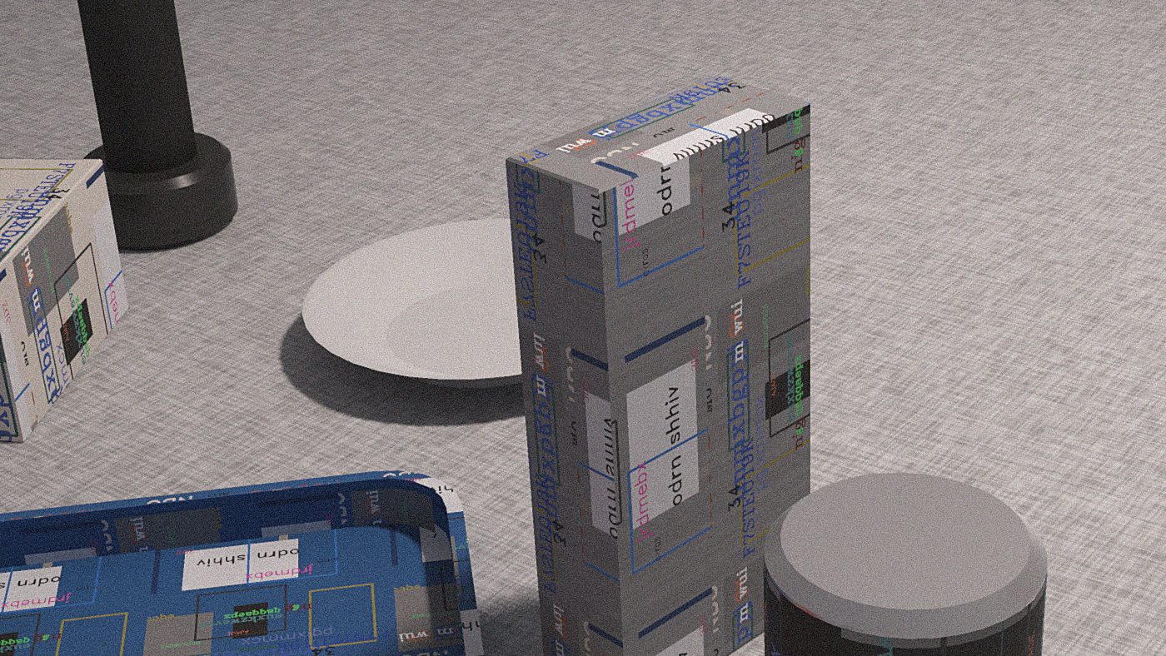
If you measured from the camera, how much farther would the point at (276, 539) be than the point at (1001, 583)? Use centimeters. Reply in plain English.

That's about 25 cm.

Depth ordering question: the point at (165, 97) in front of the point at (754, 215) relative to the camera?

No

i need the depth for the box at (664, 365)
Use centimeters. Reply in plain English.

Roughly 55 cm.

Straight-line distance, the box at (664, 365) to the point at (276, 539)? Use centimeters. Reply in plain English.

My estimate is 20 cm.

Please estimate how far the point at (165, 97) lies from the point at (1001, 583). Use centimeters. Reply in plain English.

Around 58 cm.

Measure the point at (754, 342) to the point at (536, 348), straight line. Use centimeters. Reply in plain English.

Looks like 7 cm.

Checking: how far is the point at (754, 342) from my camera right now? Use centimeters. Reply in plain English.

It's roughly 58 cm from the lens.

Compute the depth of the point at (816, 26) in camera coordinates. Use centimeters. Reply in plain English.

Close to 117 cm.

